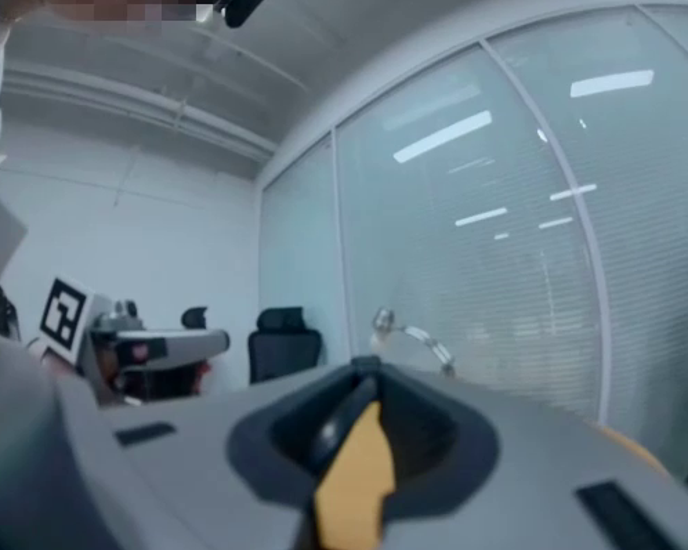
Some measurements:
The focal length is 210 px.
Along the camera's viewing axis, pixel 406,125 is 36.0 inches out.
Measured from the camera, pixel 488,93 is 23.9 inches away.
Of pixel 214,347 and pixel 194,228, nearest the camera position is pixel 214,347.
